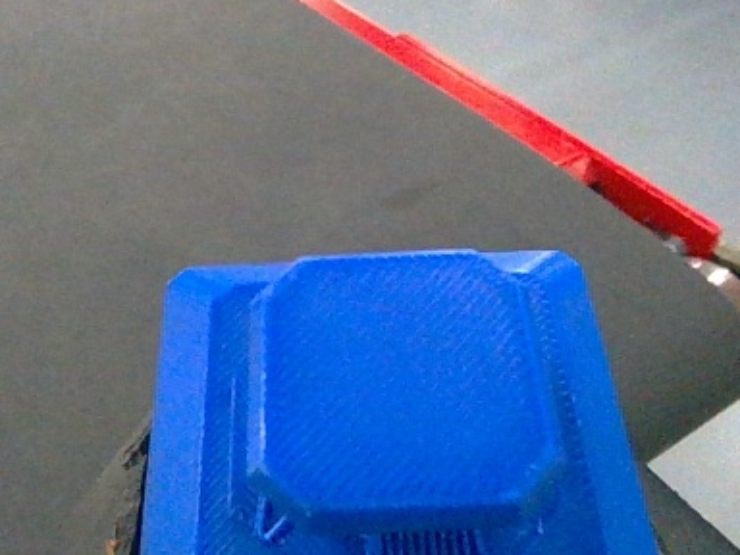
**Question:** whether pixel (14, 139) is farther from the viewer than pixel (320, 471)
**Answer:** yep

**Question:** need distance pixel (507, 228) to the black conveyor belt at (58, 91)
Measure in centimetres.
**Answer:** around 40.0cm

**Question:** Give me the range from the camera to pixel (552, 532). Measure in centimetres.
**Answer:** around 6.8cm

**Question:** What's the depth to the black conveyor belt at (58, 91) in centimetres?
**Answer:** around 63.6cm

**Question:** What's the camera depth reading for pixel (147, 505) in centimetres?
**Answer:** around 6.9cm

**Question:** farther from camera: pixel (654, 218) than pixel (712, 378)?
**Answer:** yep

